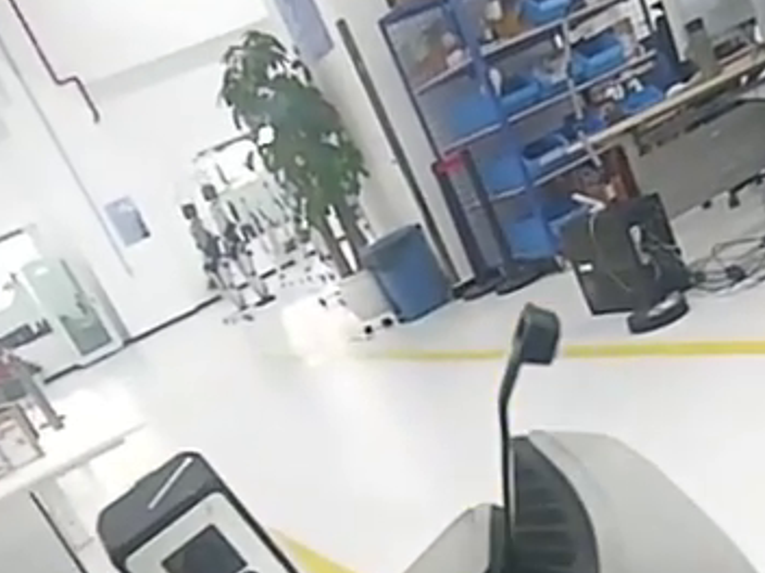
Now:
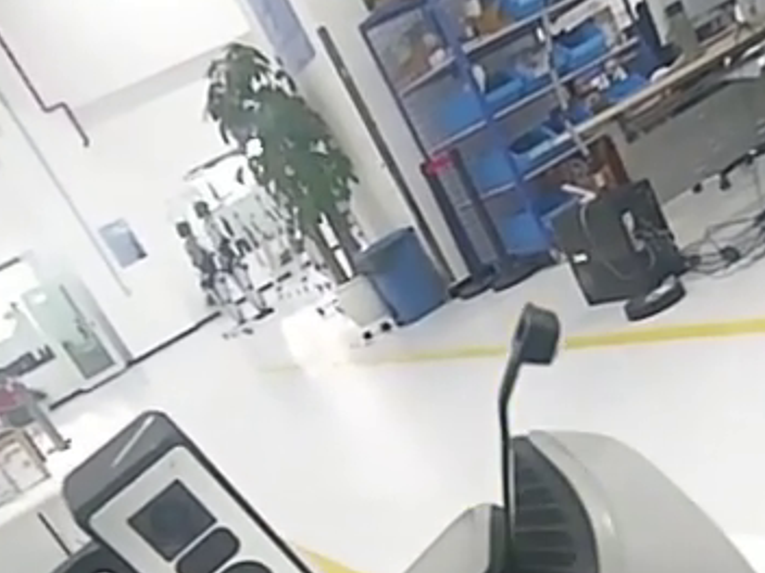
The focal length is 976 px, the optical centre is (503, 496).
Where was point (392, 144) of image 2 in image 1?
[404, 140]
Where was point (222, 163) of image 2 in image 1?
[232, 147]
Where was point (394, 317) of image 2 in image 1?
[396, 313]
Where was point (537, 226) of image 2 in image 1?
[545, 232]
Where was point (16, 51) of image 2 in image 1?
[31, 21]
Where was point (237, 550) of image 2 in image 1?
out of view
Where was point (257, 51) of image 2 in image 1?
[275, 38]
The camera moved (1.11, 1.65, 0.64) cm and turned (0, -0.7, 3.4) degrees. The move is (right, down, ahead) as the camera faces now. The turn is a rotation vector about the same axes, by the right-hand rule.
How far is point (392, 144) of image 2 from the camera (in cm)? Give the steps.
In image 1: (404, 140)
Lens distortion: small
Corrected for the turn = (404, 140) rotated by (0, 0.7, -3.4) degrees = (395, 147)
Shift in x = 395 - 392 = 3 px, too small to triangulate
Depth ≈ 511.8 cm
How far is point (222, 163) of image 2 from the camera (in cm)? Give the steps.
In image 1: (232, 147)
Lens distortion: small
Corrected for the turn = (232, 147) rotated by (0, 0.7, -3.4) degrees = (225, 164)
Shift in x = 225 - 222 = 3 px, too small to triangulate
Depth ≈ 629.8 cm
